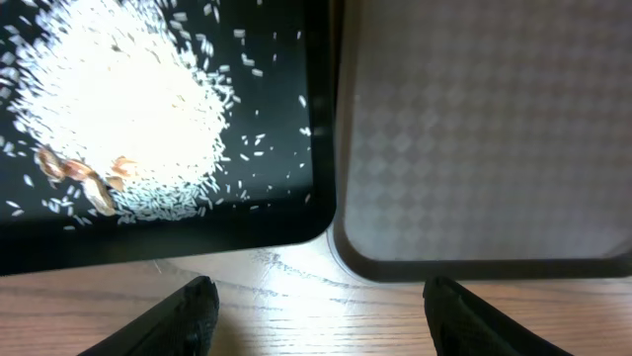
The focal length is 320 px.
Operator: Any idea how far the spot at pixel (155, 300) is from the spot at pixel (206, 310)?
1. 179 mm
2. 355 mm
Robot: 1
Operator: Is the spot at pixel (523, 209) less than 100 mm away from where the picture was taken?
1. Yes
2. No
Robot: 2
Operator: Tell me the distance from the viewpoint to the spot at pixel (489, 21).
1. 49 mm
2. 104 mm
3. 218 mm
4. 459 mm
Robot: 3
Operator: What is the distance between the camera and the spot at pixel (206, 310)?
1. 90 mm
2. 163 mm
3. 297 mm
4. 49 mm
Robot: 1
